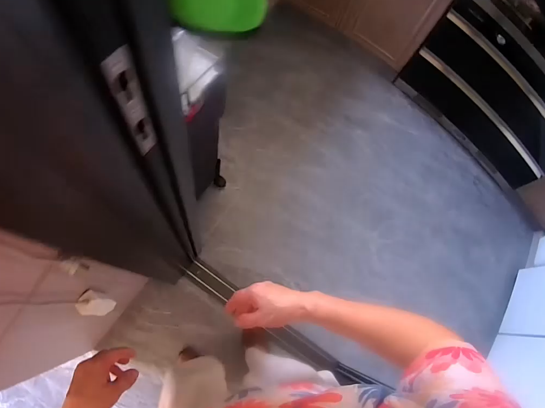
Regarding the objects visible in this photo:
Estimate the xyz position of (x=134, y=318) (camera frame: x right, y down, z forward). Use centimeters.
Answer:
(-49.2, 41.7, 108.9)

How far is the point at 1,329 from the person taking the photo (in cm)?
33.8

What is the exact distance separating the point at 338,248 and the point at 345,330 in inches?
35.71

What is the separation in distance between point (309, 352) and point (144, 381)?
625 millimetres

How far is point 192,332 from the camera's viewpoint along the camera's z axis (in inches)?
44.19

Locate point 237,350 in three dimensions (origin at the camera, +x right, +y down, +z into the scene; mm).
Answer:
(-113, 539, 1146)

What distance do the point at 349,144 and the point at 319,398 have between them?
1.25 m

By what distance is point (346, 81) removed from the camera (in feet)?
4.70

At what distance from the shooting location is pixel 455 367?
0.25 meters

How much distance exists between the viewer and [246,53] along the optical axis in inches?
51.49

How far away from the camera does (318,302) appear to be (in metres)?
0.40

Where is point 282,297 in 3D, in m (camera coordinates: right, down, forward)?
(0.015, 0.120, 0.421)

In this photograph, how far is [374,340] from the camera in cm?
37.7

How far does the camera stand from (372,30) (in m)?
1.27

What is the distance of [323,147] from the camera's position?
1.37 meters

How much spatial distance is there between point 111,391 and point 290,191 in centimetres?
107.4
